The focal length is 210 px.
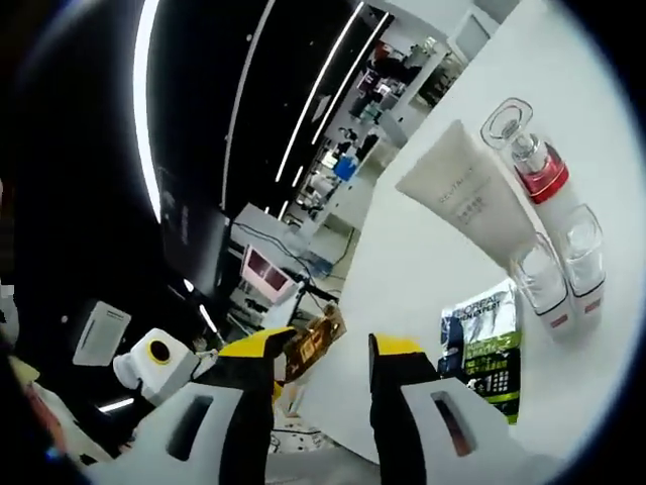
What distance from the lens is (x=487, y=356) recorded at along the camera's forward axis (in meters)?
0.147

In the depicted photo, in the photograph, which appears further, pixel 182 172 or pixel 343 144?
pixel 343 144

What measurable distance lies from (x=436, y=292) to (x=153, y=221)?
3.201 m

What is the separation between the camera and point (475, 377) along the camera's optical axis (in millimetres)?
143

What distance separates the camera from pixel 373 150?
8.073ft

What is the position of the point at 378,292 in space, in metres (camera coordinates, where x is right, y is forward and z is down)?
(0.138, 0.488, 0.118)

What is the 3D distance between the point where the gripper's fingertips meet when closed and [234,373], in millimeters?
75

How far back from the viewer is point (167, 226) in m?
0.754

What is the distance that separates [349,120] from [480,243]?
5.702m

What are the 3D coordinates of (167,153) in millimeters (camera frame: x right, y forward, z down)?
(-1966, 2044, -1153)

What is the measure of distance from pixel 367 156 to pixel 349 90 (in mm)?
3327

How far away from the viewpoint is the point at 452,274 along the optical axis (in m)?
0.279

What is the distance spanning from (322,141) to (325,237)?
303.4 centimetres

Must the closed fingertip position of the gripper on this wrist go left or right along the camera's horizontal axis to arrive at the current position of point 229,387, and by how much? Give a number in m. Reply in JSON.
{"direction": "left", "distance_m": 0.044}

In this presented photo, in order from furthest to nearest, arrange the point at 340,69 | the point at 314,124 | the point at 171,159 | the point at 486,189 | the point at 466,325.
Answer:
1. the point at 314,124
2. the point at 340,69
3. the point at 171,159
4. the point at 466,325
5. the point at 486,189

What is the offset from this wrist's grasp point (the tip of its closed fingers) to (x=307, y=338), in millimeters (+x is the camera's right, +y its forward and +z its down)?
(-20, 14, 13)

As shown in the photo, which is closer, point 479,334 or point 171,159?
point 479,334

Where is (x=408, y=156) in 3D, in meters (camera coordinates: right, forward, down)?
(0.386, 0.827, -0.381)

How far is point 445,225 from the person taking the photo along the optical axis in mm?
358

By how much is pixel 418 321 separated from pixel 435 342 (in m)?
0.062

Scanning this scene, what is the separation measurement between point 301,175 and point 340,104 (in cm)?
226.8

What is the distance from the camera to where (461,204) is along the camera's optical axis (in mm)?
111

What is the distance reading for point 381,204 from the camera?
0.854 metres

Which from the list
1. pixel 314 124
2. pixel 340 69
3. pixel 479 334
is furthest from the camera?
pixel 314 124

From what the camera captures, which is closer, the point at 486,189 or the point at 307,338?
the point at 486,189

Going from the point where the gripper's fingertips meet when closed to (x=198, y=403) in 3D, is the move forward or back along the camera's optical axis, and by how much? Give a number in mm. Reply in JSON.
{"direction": "back", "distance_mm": 79}

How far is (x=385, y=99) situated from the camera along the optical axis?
3.045 meters
